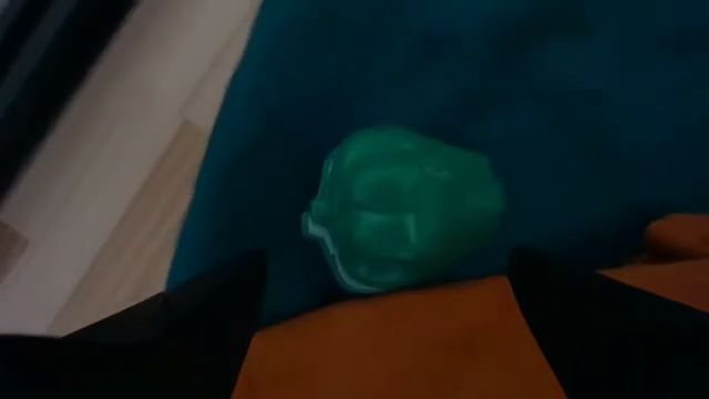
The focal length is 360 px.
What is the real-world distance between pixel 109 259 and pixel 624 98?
199 millimetres

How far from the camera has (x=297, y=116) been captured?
117 mm

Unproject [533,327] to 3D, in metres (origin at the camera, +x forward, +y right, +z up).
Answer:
(0.095, 0.047, -0.033)

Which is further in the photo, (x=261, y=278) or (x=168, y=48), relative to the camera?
(x=168, y=48)

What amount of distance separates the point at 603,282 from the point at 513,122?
6.5cm

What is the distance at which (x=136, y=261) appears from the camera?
13.8 cm

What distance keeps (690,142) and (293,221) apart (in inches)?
5.58

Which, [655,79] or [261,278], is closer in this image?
[261,278]

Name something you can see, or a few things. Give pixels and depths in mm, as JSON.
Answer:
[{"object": "teal cloth", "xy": [532, 101], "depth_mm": 124}]

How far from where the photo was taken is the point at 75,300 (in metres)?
0.140

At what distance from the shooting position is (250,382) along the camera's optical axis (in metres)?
0.118

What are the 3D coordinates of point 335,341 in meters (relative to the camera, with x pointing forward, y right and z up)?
(0.127, -0.008, -0.049)

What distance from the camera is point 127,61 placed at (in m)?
0.130

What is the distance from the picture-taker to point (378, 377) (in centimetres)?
13.1

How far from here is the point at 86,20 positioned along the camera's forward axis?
12.1 centimetres

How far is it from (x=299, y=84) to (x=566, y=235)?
10.7 centimetres

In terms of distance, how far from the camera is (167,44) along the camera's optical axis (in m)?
0.129
